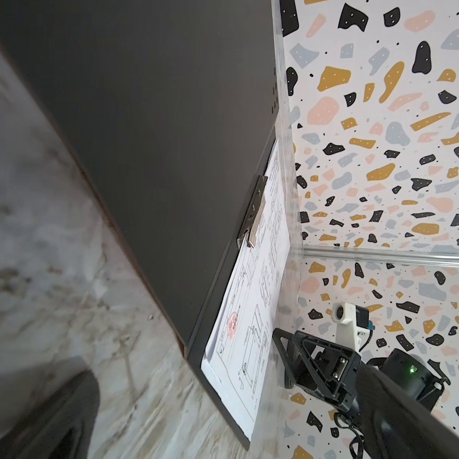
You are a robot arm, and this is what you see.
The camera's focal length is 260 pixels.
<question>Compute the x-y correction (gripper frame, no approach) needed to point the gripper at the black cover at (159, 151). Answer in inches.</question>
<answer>Go 1.1 in left and 2.6 in up.</answer>
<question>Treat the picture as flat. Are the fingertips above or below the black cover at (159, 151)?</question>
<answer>The fingertips appear below the black cover at (159, 151) in the picture.</answer>
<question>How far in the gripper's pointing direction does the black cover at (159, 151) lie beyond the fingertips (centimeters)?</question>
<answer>5.5 cm from the fingertips.</answer>
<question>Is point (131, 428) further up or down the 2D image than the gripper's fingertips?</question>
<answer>Point (131, 428) is further down in the 2D image.</answer>
